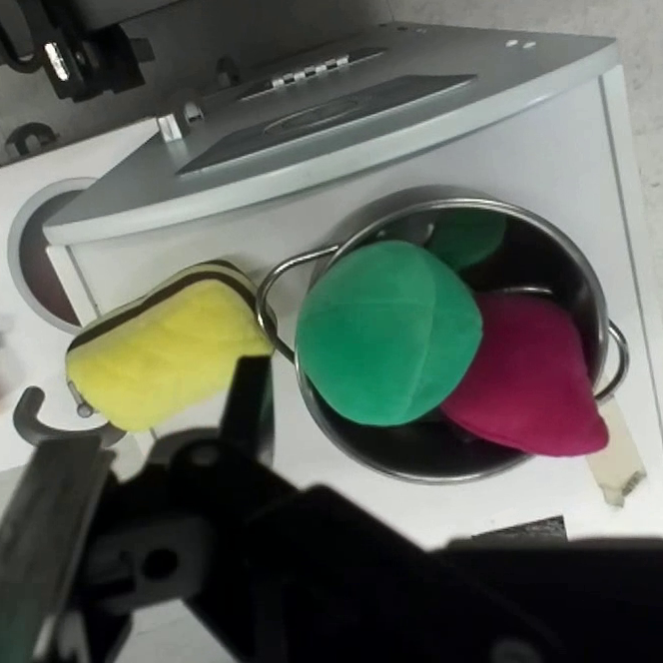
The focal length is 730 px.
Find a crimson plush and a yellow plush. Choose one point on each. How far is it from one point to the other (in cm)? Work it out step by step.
Crimson plush: pixel (534, 374), depth ≈ 26.7 cm
Yellow plush: pixel (170, 348), depth ≈ 28.3 cm
Offset across the image ≈ 13.7 cm
Depth offset = 28.3 - 26.7 = 1.6 cm
Total distance = √(offset across the image² + depth offset²) = √(13.7² + 1.6²) = 13.8 cm
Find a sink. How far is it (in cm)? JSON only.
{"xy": [17, 245], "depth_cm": 69.8}
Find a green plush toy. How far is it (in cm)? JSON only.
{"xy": [389, 333], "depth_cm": 23.5}
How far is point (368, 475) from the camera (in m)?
0.364
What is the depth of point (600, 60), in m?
0.283
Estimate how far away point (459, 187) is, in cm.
31.0
